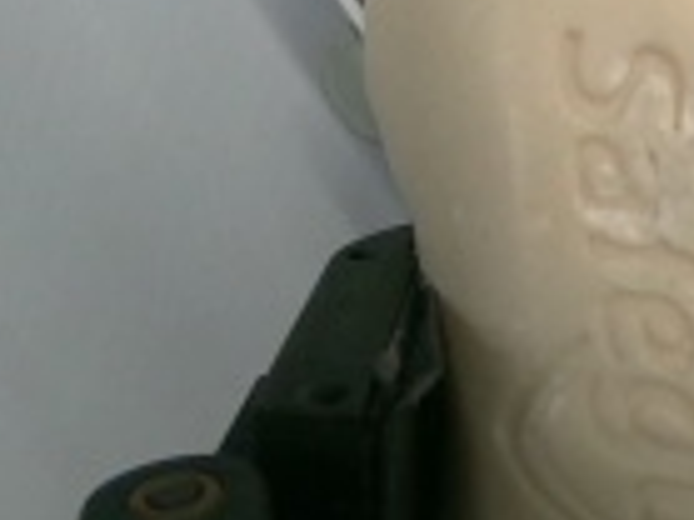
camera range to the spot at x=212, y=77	21.1 cm
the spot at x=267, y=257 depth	20.6 cm
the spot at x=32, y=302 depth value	21.3 cm
